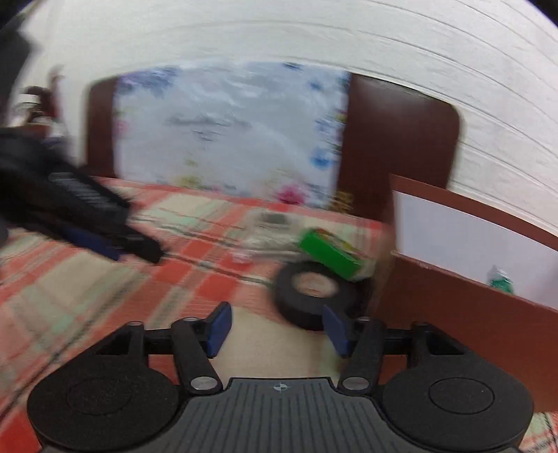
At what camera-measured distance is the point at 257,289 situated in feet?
0.654

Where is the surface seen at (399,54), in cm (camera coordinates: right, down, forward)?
(18.2, -29.9, 29.3)

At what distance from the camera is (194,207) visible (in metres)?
0.320

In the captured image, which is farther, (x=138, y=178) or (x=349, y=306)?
(x=138, y=178)

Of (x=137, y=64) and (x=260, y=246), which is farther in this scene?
(x=137, y=64)

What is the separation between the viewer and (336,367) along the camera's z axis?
5.56 inches

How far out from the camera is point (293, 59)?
1.096ft

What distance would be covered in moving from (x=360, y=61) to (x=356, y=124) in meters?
0.112

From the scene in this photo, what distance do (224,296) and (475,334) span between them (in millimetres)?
168

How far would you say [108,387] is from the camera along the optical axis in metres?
0.045

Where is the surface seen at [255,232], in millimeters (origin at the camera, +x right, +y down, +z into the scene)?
(-30, -13, 278)

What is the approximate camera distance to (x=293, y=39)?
32.1 centimetres

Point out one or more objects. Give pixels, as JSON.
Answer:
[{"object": "tape", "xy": [310, 296]}]

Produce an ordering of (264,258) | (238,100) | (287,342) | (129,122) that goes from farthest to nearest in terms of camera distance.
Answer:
(129,122) > (238,100) > (264,258) > (287,342)

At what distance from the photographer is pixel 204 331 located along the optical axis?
0.091 m

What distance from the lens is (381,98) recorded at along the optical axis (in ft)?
1.044

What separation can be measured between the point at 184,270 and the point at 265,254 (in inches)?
3.03

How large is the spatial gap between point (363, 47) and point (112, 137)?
52.5cm
